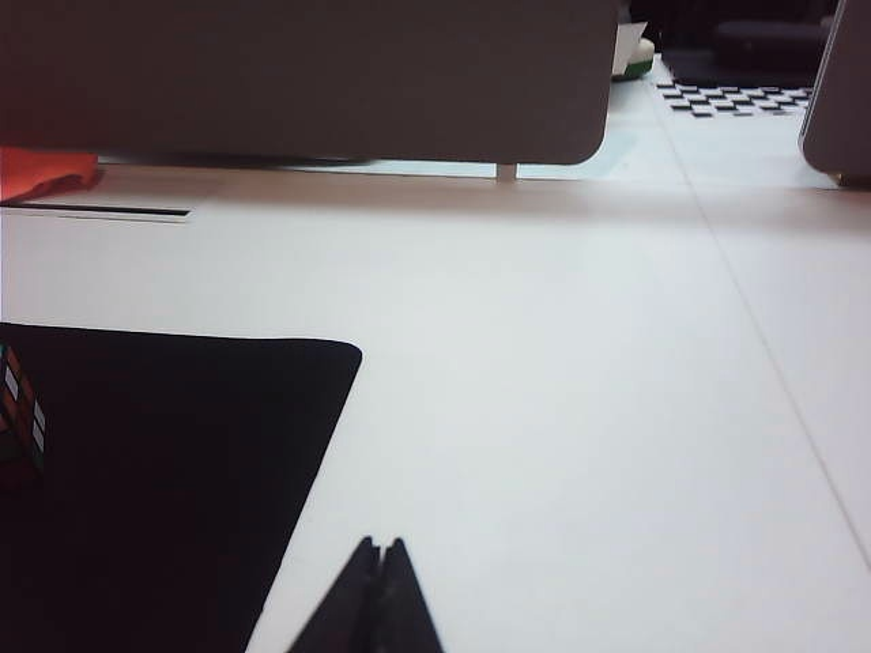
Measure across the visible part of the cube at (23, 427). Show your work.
True size ≈ 6.6 cm
Edges: (23, 369), (23, 487)
Size in the image = 487 - 369 = 118 px
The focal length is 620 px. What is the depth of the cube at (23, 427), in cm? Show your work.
Depth = focal length * true size / size in the image = 620 * 6.6 / 118 = 34.7 cm
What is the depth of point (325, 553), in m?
0.299
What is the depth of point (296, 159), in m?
0.773
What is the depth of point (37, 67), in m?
0.697
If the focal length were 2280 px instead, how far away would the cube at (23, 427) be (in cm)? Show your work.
Depth = focal length * true size / size in the image = 2280 * 6.6 / 118 = 127.5 cm
